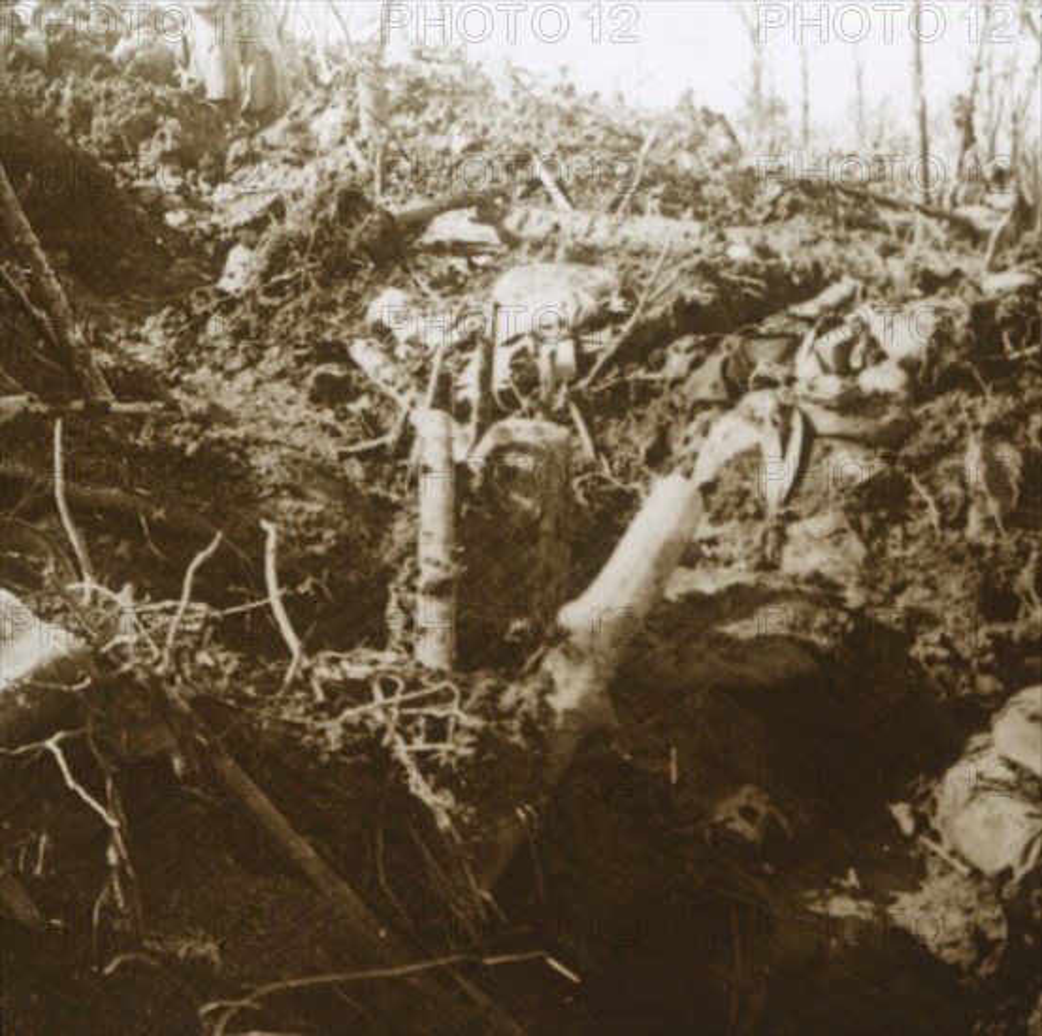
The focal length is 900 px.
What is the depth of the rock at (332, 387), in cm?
450.4
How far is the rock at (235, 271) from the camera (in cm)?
512.9
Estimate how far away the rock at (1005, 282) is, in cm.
498.4
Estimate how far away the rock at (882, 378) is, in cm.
453.9
